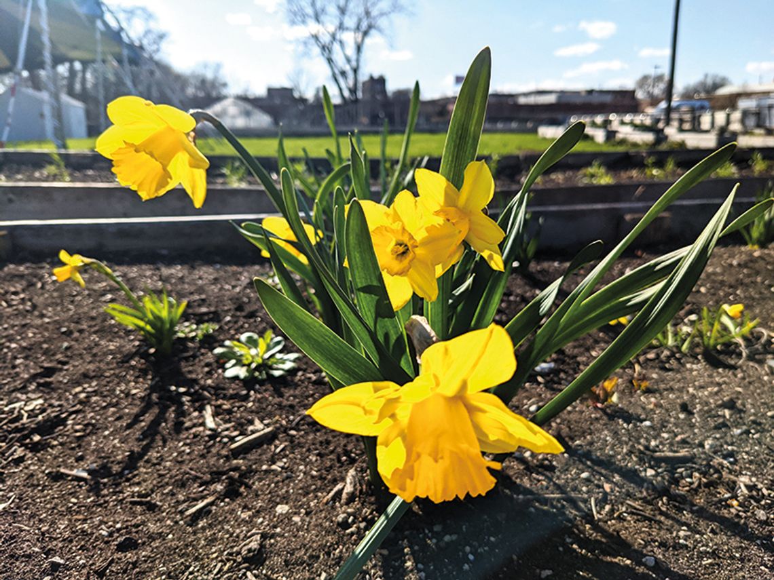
The green leaf at (459, 160) and the green sprout in soil at (255, 357) differ in depth, and the closer of them is the green leaf.
End to end, the green sprout in soil at (255, 357) spans about 0.09 m.
Taking its longest dimension, the yellow daffodil at (438, 419) measures about 0.09 m.
